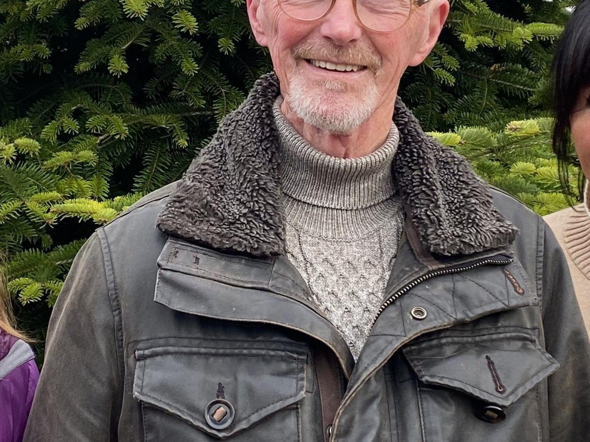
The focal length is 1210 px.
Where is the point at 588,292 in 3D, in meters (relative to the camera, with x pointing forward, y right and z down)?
(2.32, 0.57, 0.14)

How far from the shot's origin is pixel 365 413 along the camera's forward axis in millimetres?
1814

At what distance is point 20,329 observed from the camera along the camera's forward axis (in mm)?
3870

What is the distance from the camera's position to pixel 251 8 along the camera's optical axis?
2.19 m

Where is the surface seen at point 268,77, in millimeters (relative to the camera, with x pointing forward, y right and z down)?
(2129, -46, -255)

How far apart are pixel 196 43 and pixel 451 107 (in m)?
0.94

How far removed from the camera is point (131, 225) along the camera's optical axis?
1933mm

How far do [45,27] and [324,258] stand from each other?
6.91ft

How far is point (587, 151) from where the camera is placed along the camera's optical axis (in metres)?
2.29

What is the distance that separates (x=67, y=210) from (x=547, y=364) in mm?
1632

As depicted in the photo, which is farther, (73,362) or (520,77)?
(520,77)

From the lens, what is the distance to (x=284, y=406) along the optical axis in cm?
179

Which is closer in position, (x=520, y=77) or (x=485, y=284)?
(x=485, y=284)

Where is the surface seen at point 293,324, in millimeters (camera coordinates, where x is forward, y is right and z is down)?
(1785, -2, 153)

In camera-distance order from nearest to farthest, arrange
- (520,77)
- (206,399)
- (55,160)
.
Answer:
(206,399), (55,160), (520,77)

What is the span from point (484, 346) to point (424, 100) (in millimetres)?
2299

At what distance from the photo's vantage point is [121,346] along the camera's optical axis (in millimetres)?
1854

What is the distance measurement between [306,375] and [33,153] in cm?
187

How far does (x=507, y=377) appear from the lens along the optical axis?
1.89 m

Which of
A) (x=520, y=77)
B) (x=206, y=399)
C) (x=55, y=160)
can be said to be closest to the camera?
(x=206, y=399)

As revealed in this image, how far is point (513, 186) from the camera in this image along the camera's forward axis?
341 centimetres

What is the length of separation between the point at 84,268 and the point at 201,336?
24cm

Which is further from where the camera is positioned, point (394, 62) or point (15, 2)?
point (15, 2)
